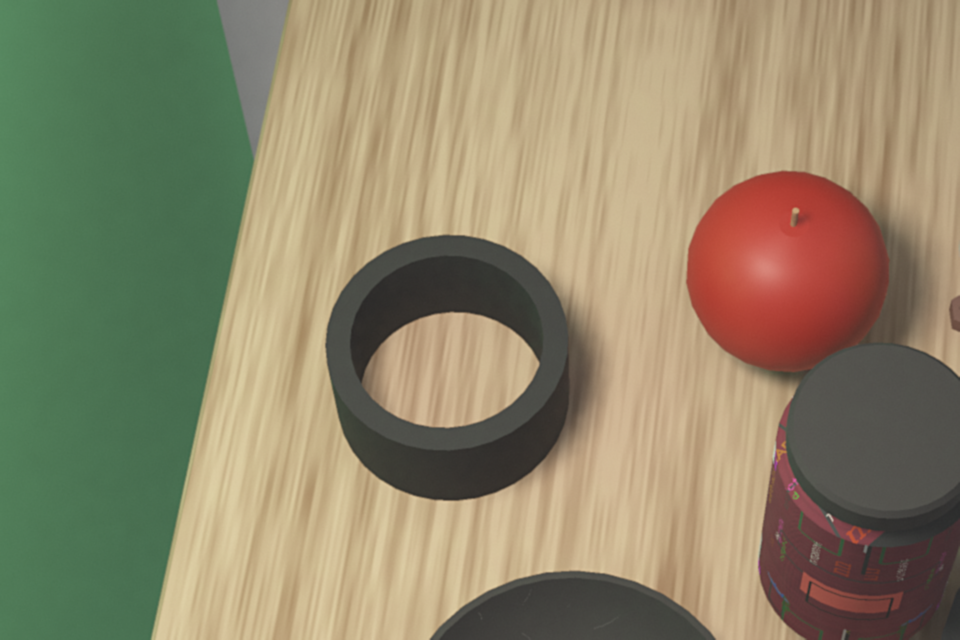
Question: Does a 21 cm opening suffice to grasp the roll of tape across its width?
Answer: yes

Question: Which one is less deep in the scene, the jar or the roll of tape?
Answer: the jar

